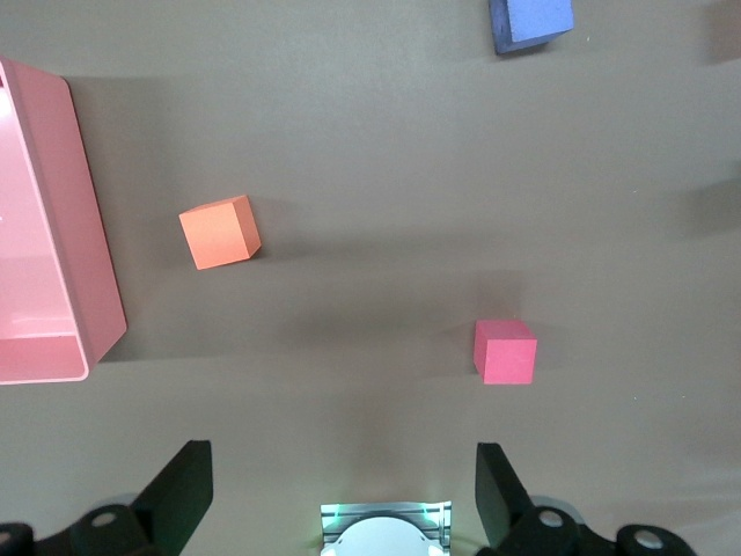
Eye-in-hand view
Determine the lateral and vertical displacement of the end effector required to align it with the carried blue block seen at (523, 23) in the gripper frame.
right by 15.0 centimetres, up by 28.1 centimetres

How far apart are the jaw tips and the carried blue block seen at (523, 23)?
42.2 centimetres

